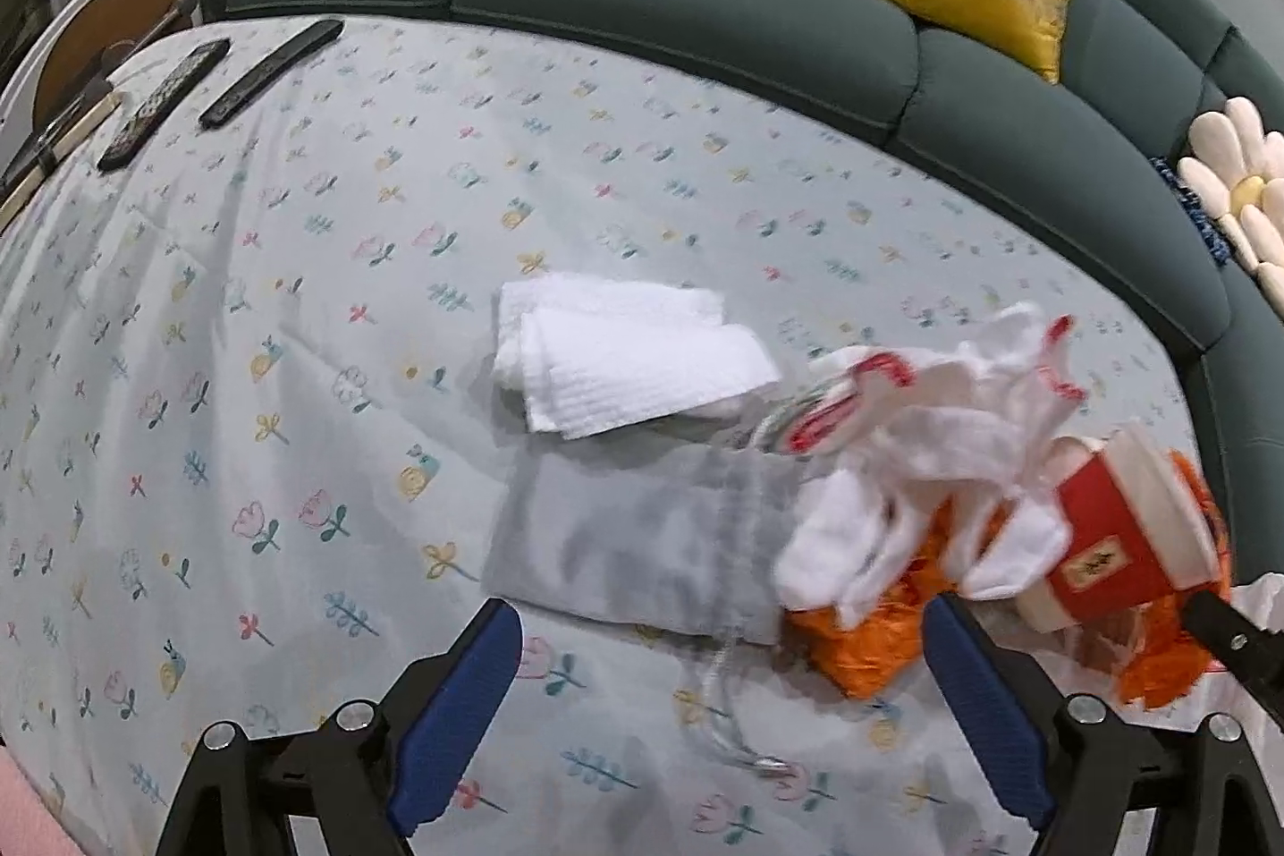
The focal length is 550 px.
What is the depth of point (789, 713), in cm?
17.6
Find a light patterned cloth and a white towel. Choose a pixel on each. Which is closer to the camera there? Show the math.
Light patterned cloth: pixel (260, 434), depth ≈ 16.3 cm
White towel: pixel (593, 374), depth ≈ 19.1 cm
Depths: 16.3 < 19.1
Answer: light patterned cloth
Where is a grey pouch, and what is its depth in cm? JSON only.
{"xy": [643, 527], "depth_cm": 18.4}
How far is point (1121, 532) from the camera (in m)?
0.167
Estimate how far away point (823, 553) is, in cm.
16.1
